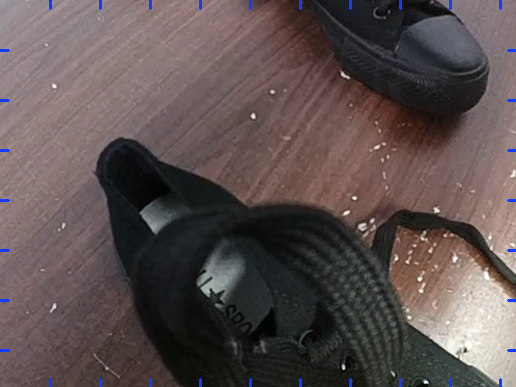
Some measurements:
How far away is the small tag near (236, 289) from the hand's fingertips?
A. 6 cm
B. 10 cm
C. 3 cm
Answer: A
